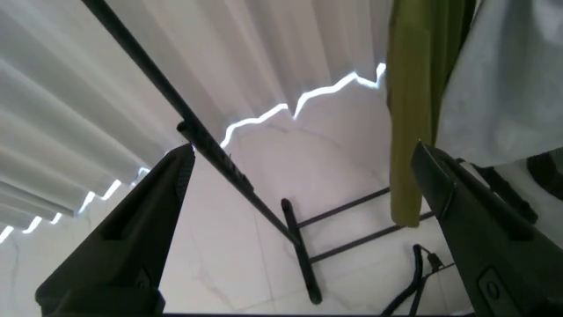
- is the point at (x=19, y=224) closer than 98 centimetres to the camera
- no
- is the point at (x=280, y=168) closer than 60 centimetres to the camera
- no
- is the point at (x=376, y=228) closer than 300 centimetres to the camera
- yes
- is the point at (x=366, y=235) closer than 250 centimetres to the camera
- yes
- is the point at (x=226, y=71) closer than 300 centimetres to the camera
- yes
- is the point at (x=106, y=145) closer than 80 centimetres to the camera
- no
